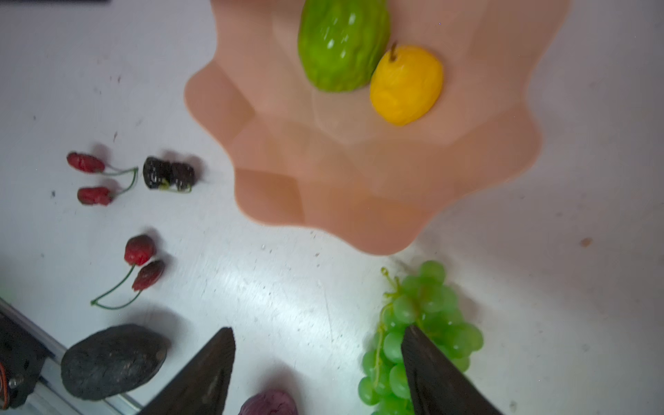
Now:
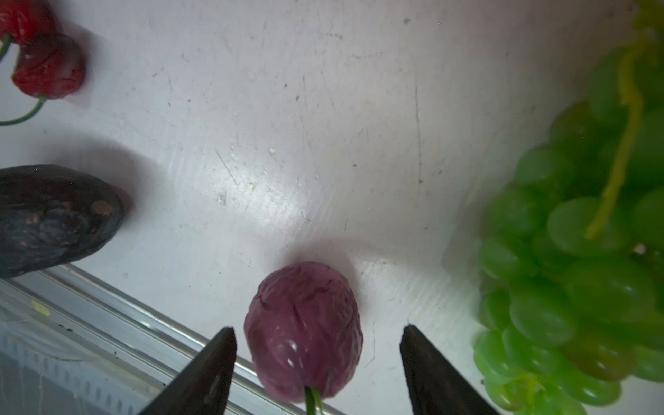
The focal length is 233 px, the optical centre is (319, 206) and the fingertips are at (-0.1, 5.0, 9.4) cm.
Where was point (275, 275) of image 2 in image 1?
[250, 400]
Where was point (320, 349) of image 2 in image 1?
out of view
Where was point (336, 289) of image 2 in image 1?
[283, 409]
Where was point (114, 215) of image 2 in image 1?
[163, 357]
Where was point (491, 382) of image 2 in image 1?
out of view
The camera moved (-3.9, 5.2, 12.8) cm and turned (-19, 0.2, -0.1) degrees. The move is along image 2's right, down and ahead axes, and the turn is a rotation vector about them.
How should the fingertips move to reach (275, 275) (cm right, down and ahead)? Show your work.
Match in image 1: (250, 400)
Lens distortion: small, but non-square pixels can throw off triangulation
Depth by eye: about 11.4 cm
Right of the camera: about -2.2 cm
Down from the camera: about 3.2 cm
Offset = (right, down, depth) - fingertips = (-2.2, 3.2, 11.4) - (-0.1, 5.0, 9.4) = (-2.1, -1.8, 2.0) cm
Between the fingers? no
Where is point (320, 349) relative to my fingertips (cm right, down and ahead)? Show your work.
Match in image 1: out of view, so can't triangulate
Depth by eye: about 9.3 cm
Right of the camera: about 0.0 cm
Down from the camera: about 5.4 cm
Offset = (right, down, depth) - fingertips = (0.0, 5.4, 9.3) - (-0.1, 5.0, 9.4) = (0.1, 0.4, -0.1) cm
Between the fingers? yes
